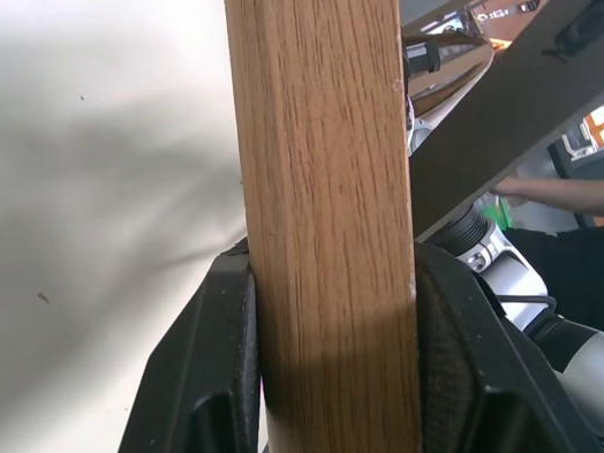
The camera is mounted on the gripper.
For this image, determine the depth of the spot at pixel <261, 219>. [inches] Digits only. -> 3.2
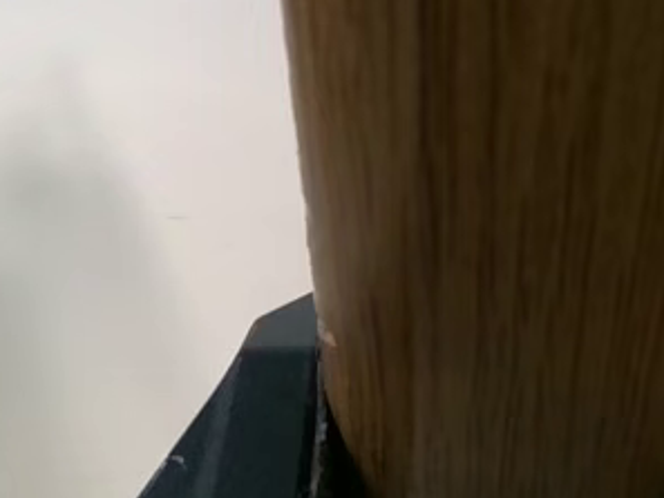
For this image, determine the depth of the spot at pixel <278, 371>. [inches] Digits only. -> 2.8
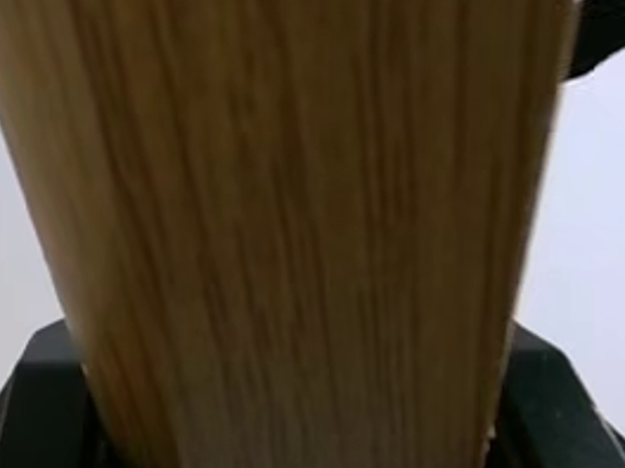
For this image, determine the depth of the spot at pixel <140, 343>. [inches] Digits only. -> 2.3
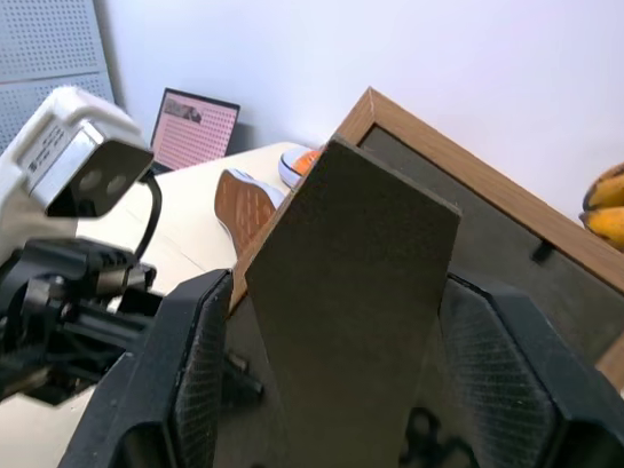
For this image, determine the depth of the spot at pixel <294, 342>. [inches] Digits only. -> 4.3
